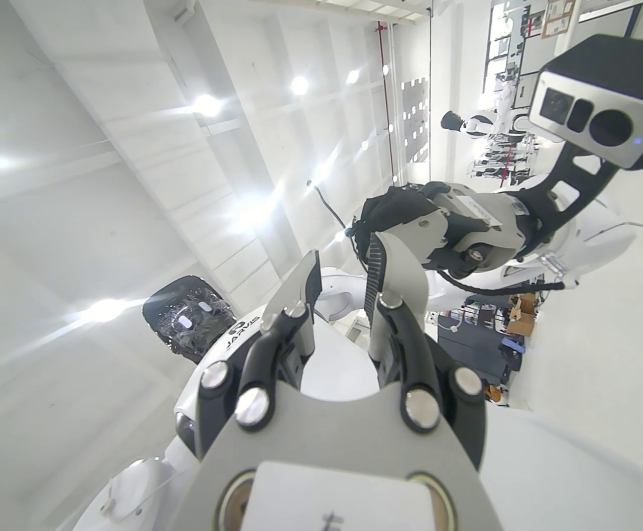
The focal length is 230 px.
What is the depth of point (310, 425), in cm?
5.6
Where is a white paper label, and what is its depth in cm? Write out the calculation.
Location: (291, 497)
Endpoints: (250, 496), (430, 496)
Size in pixels = 430 - 250 = 180 px
Physical size ≈ 3.6 cm
Depth = focal length × physical size / size in pixels = 230 × 3.6 / 180 = 4.6 cm
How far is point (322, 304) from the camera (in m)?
0.558
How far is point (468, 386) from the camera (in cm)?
6.5
